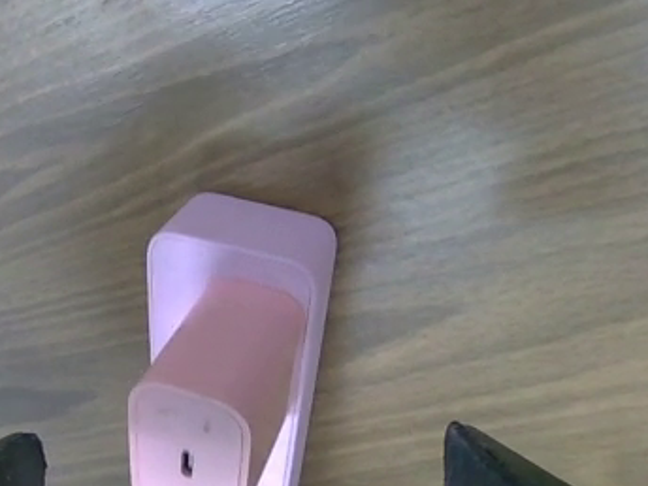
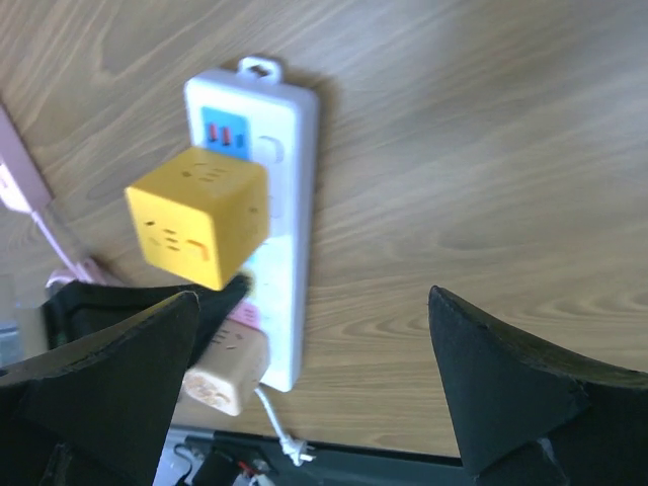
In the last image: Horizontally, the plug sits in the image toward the left.
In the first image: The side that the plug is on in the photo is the left.
